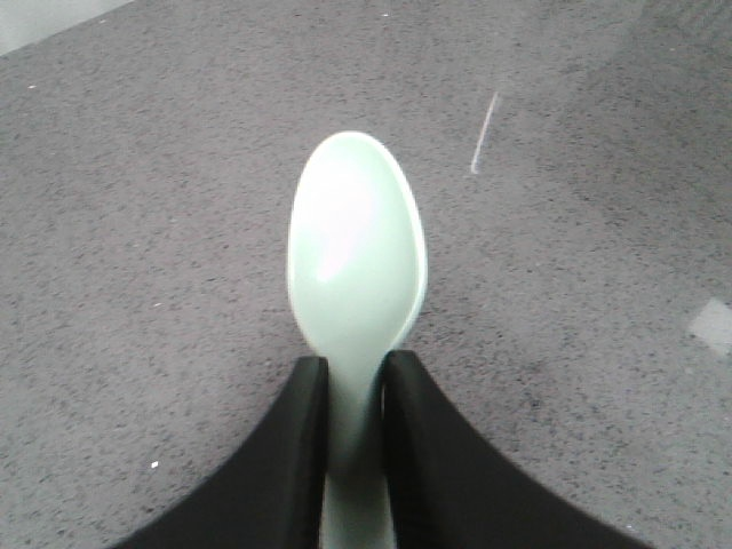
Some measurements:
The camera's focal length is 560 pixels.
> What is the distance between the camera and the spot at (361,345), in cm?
I'd say 11.9 centimetres.
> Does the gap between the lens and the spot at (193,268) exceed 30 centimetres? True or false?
True
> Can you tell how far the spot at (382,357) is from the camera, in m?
Roughly 0.118 metres from the viewpoint.
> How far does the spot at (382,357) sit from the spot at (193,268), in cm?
roughly 28.8 centimetres
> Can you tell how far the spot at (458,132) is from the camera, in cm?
Close to 45.8 centimetres.
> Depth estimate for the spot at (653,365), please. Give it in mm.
Approximately 357 millimetres.
